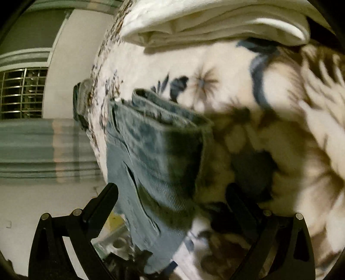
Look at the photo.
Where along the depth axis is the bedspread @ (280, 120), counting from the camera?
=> About 3 in
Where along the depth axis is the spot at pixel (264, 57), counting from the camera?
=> About 3 in
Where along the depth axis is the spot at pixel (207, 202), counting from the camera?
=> About 5 in
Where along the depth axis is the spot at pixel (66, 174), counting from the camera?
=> About 50 in
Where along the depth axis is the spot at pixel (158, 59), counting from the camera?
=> About 7 in
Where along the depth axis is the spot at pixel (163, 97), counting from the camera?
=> About 7 in
